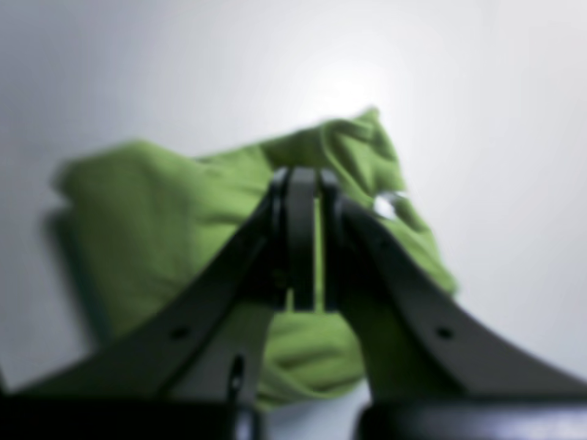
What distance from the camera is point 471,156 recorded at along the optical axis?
250 mm

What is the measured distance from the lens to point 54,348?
18.7cm

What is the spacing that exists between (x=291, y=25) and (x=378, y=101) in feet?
0.259

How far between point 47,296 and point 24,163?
75 millimetres

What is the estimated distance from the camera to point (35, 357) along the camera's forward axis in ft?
0.608

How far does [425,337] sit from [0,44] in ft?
0.859

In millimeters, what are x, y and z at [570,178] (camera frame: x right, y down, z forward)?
(233, -35, 266)

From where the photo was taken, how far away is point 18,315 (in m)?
0.186

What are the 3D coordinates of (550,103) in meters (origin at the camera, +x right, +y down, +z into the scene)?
(0.217, -0.099, 0.269)

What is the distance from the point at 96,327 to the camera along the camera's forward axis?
19.2 centimetres

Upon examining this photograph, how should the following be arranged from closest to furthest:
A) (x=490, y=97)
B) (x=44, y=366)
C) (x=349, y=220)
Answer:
(x=349, y=220) < (x=44, y=366) < (x=490, y=97)

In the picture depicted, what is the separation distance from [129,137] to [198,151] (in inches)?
1.55

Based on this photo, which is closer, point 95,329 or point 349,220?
point 349,220

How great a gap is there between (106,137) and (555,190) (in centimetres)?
33.1

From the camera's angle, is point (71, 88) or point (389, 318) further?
point (71, 88)

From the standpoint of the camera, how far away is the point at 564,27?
27.8 cm

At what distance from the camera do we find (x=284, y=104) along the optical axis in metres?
0.224

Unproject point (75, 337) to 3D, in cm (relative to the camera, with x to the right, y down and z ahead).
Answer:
(-11.8, 6.4, 19.0)

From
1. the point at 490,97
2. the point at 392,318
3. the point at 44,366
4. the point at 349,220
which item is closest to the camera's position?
the point at 392,318

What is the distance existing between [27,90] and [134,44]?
64 mm

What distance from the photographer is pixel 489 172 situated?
0.824 feet

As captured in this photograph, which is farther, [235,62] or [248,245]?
[235,62]

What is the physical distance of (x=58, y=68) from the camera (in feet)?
0.658
